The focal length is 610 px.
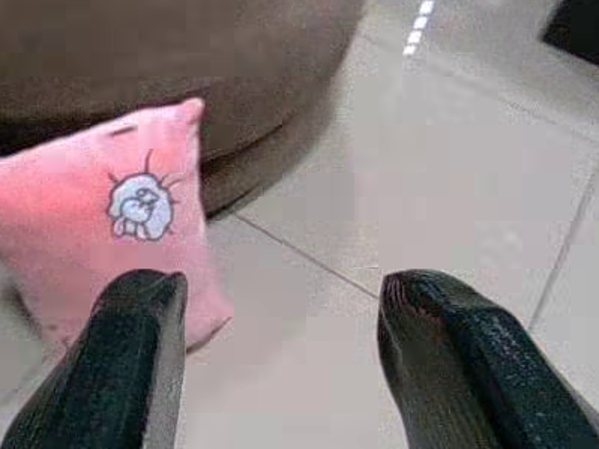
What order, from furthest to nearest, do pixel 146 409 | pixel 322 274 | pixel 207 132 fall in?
pixel 322 274 > pixel 207 132 > pixel 146 409

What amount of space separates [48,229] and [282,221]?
461 mm

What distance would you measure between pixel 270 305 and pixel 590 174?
0.650m

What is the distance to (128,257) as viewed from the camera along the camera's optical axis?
0.647m

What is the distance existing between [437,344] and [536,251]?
103.2cm

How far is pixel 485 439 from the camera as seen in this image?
66 mm

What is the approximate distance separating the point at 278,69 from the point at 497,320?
74.0 centimetres

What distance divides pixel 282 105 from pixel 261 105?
4.5cm

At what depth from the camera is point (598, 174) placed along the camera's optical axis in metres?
1.167

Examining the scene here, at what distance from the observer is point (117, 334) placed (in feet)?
0.228

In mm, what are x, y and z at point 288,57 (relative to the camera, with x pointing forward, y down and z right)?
(791, -212, -15)

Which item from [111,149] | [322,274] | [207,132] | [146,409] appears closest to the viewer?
[146,409]

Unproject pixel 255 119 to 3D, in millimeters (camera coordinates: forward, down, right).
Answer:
(813, -138, -59)

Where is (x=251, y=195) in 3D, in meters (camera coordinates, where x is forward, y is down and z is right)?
(1.022, -0.047, -0.082)

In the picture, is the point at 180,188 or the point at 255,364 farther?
the point at 255,364

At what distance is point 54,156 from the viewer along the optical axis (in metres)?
0.589

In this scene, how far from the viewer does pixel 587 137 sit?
1.223 m

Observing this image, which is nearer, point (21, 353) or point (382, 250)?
point (21, 353)

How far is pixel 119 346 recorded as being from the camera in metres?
0.068

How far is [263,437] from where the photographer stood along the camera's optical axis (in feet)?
2.634

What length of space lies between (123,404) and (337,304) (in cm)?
88.0

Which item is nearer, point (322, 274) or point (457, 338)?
point (457, 338)

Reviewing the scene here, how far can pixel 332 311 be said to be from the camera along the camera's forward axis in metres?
0.924
